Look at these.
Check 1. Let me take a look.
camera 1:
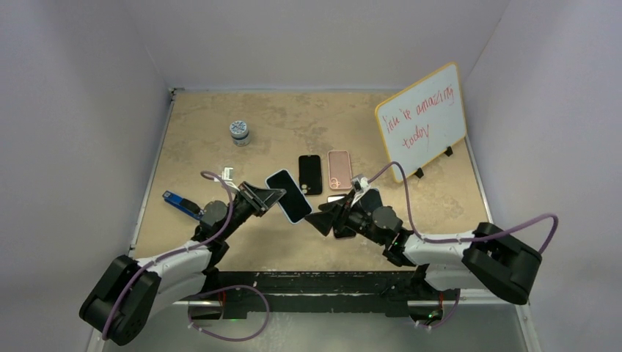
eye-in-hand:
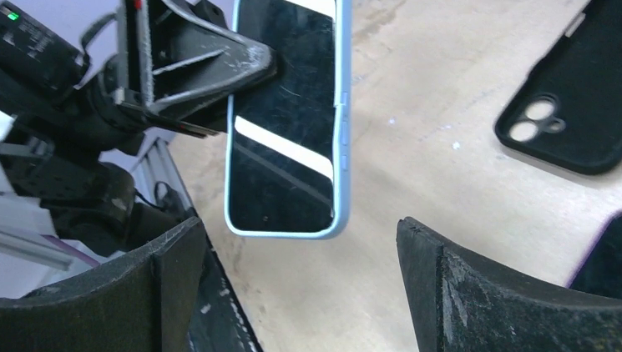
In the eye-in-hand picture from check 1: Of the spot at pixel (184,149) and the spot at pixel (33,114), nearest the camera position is the spot at pixel (33,114).
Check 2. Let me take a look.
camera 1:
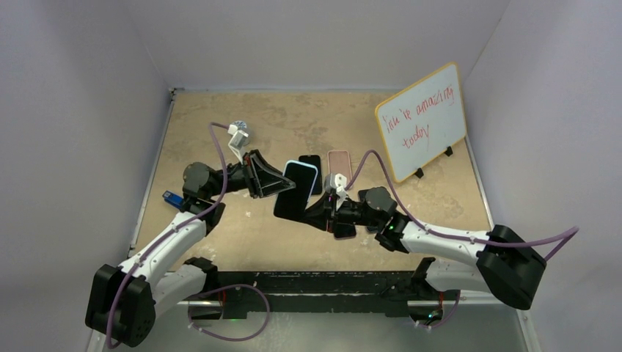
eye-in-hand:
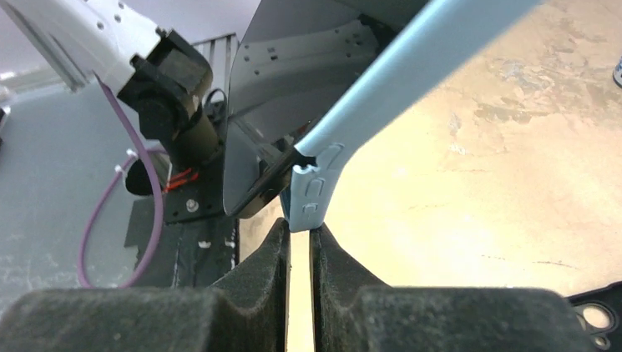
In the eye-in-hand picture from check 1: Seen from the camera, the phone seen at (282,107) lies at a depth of 188 mm.
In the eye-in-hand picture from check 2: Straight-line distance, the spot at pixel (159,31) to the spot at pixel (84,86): 390 mm.
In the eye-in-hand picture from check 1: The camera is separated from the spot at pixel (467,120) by 283 mm.
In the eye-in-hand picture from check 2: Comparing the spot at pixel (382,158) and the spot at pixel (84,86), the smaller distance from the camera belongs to the spot at pixel (382,158).
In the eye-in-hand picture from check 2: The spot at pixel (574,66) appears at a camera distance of 440 mm.
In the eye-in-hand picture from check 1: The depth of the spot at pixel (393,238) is 274 mm.
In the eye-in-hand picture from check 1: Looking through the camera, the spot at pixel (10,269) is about 805 mm away.
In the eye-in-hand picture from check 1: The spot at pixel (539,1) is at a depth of 293 mm.
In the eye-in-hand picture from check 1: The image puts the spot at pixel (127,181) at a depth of 395 mm.
